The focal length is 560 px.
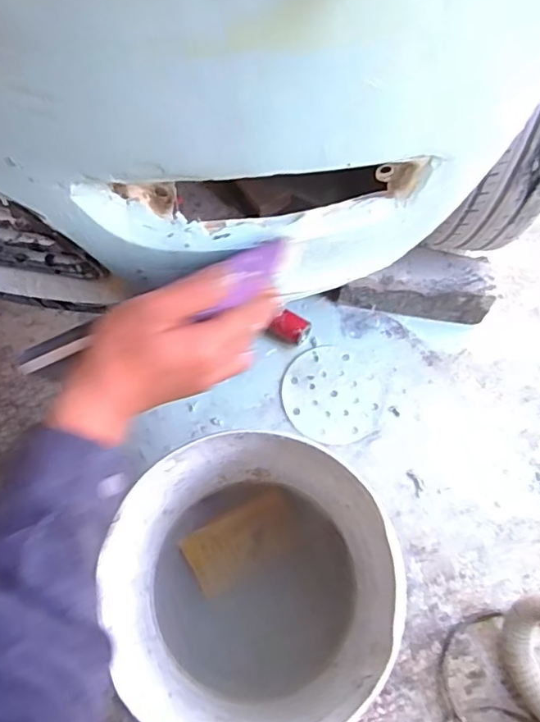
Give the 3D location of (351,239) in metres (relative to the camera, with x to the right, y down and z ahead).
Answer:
(0.070, -0.103, 0.479)

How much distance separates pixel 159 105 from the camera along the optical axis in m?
0.330

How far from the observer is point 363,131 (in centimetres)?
36.9

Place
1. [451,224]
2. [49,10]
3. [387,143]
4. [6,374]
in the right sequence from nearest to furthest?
1. [49,10]
2. [387,143]
3. [451,224]
4. [6,374]

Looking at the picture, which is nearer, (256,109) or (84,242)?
(256,109)

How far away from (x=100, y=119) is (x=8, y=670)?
1.046 ft

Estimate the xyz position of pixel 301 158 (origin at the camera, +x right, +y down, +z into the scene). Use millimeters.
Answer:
(21, -135, 378)

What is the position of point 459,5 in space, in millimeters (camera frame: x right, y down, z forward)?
(108, -203, 322)

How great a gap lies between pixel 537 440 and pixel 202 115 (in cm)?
65.4

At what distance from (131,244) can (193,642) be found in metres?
0.441

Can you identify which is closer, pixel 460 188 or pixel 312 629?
pixel 460 188

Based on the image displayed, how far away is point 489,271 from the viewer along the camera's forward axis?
807 millimetres

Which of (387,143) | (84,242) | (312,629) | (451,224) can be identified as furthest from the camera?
(451,224)

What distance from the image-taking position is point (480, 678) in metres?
0.670

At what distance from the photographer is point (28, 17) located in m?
0.283

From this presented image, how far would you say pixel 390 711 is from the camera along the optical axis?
0.659 metres

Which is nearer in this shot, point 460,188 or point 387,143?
point 387,143

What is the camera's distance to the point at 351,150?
379 mm

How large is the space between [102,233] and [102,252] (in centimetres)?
2.4

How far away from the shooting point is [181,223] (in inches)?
17.04

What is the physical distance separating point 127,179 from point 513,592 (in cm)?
65.9

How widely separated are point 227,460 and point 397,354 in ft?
1.163

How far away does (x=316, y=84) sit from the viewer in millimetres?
331
